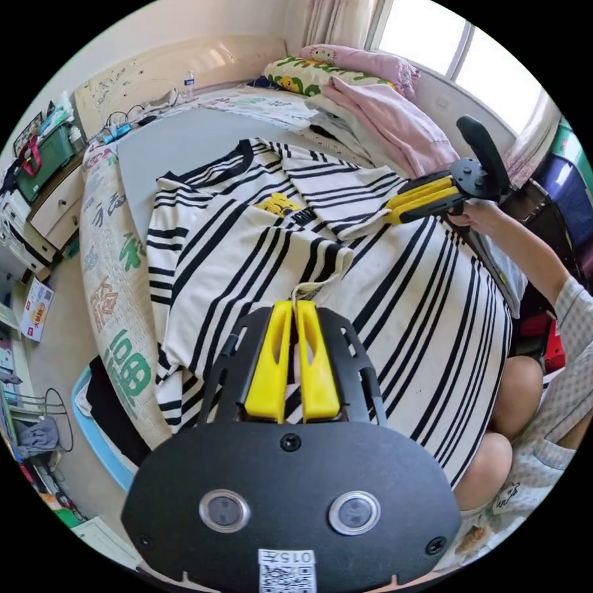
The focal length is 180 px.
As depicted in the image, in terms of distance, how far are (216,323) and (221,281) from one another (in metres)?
0.05

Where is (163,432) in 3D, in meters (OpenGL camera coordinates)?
(-0.135, -0.137, -0.124)

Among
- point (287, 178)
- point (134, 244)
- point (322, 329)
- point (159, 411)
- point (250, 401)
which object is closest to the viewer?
point (250, 401)

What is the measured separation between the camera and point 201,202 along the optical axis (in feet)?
0.76

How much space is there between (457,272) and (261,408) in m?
0.35

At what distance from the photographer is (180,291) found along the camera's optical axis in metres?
0.18

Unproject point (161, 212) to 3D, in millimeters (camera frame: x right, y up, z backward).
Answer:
(-206, 128, -218)

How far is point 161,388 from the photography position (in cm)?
14.0

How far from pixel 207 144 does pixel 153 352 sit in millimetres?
454

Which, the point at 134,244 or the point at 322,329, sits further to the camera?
the point at 134,244

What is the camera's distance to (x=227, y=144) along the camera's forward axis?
31.6 cm

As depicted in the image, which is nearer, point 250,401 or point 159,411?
point 250,401

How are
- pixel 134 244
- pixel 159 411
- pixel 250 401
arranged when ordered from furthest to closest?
pixel 134 244, pixel 159 411, pixel 250 401

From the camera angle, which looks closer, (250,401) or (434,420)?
(250,401)

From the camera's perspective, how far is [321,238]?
0.20m

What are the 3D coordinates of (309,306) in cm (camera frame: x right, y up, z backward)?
(0.8, -0.7, -11.6)

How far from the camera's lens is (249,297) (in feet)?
0.61

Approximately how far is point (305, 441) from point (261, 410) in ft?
0.07

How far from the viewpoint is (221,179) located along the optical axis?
0.25 meters

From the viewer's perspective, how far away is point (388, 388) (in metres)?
0.16

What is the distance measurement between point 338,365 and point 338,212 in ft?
0.78

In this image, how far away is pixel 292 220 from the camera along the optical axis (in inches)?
9.02

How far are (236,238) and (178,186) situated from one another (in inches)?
6.32
